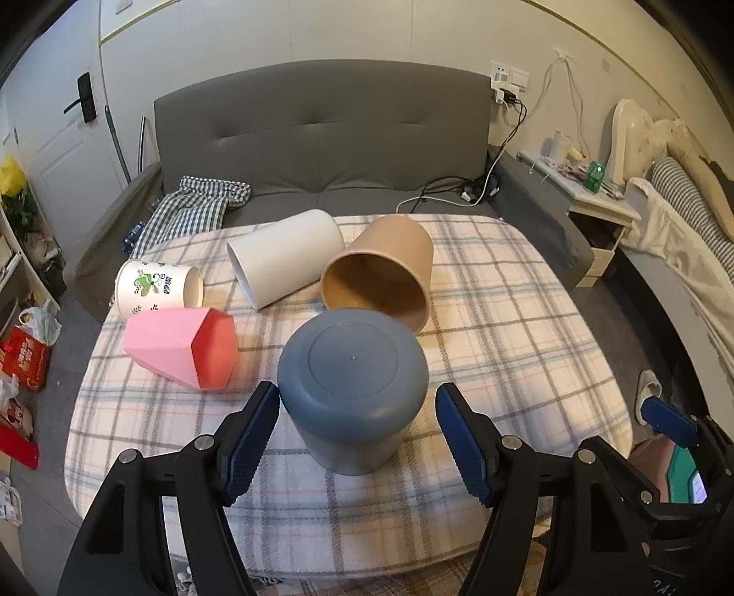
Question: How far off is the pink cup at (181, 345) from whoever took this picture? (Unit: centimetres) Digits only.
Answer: 16.6

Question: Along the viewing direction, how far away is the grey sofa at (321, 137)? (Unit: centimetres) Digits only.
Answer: 74.0

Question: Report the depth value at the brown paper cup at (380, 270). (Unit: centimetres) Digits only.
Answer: 28.6

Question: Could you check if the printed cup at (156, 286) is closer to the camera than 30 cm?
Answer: Yes

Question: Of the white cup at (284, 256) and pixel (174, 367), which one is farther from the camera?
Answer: white cup at (284, 256)

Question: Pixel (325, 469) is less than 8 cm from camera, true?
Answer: No

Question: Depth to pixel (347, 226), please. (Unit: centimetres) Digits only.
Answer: 35.8

